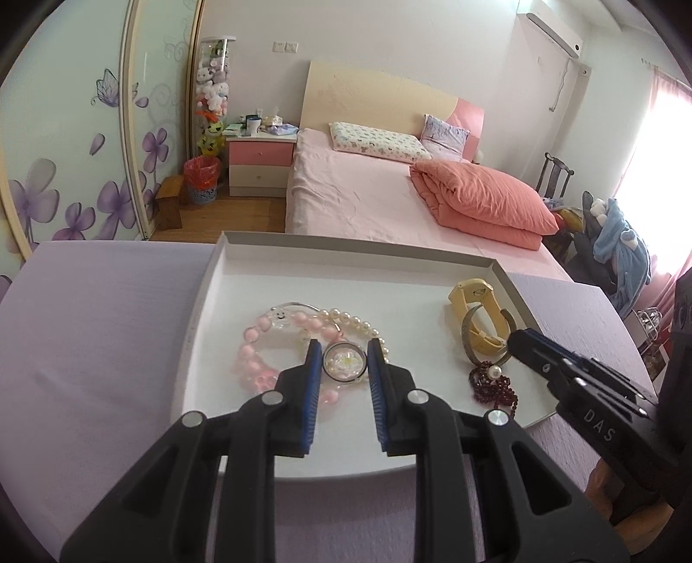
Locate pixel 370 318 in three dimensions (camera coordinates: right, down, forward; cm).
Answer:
(2.3, 3.3, 24.0)

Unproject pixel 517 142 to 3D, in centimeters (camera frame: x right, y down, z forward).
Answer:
(173.5, -140.1, 197.4)

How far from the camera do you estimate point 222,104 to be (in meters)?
1.390

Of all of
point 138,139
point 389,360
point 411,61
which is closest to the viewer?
point 389,360

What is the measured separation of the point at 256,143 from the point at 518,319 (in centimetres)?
173.5

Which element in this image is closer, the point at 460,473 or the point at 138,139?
the point at 460,473

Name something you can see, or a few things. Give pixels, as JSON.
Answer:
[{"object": "silver ring", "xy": [344, 363]}, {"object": "garnet-like bead string", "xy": [492, 383]}]

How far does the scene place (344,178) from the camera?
120.5 centimetres

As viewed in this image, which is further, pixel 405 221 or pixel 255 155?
pixel 255 155

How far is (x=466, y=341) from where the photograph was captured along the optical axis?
222mm

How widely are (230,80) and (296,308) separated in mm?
2038

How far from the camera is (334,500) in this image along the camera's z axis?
5.00 inches

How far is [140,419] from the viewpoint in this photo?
0.129 m

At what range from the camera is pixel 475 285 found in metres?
0.250

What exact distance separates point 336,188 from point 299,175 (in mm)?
217

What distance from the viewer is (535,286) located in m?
0.355

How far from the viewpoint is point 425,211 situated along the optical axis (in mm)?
1147

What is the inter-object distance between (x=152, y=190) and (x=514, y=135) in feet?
9.978
